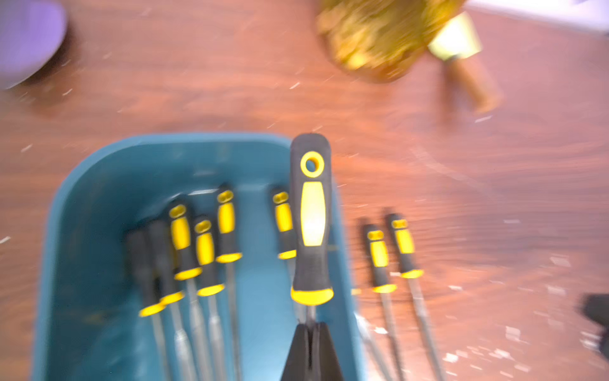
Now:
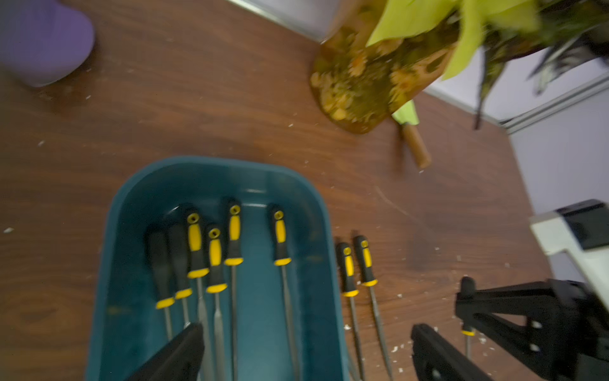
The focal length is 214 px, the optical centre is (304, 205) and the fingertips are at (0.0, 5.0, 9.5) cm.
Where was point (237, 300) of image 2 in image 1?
[237, 302]
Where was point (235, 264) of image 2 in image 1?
[231, 260]
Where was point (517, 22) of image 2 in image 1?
out of view
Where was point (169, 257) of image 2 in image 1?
[152, 258]
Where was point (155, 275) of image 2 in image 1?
[138, 279]
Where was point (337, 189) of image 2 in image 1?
[360, 158]
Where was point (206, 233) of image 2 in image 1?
[193, 227]
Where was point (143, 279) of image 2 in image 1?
[127, 284]
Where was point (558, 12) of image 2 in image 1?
out of view
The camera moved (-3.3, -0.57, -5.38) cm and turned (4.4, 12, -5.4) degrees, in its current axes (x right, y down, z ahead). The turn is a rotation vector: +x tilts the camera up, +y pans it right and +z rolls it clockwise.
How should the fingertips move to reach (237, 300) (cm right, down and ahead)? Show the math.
In image 1: (237, 302)
Lens distortion: small
Corrected for the turn = (237, 302) rotated by (-4.4, -12, 5.4) degrees = (168, 324)
Parallax in x = 168 - 237 = -69 px
Pixels from centre = 168 - 304 = -136 px
Depth = (focal length × move right - pixels from centre × move ahead) / parallax = (214 × (-3.3) - (-136) × (-5.38)) / (-69) = (-706.2 - 731.68) / (-69) = -1437.88 / (-69) = 20.8 cm
Right of the camera ≈ -6.6 cm
Down from the camera ≈ 8.6 cm
Offset = (right, down, depth) - fingertips = (-6.6, 8.6, 20.8) - (0.0, 5.0, 9.5) = (-6.6, 3.6, 11.3) cm
Between the fingers? no
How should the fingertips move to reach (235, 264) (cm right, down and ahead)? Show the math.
In image 1: (231, 260)
Lens distortion: small
Corrected for the turn = (231, 260) rotated by (-4.4, -12, 5.4) degrees = (167, 274)
Parallax in x = 167 - 235 = -68 px
Pixels from centre = 167 - 304 = -137 px
Depth = (focal length × move right - pixels from centre × move ahead) / parallax = (214 × (-3.3) - (-137) × (-5.38)) / (-68) = (-706.2 - 737.06) / (-68) = -1443.26 / (-68) = 21.2 cm
Right of the camera ≈ -6.8 cm
Down from the camera ≈ 5.4 cm
Offset = (right, down, depth) - fingertips = (-6.8, 5.4, 21.2) - (0.0, 5.0, 9.5) = (-6.8, 0.4, 11.7) cm
Between the fingers? no
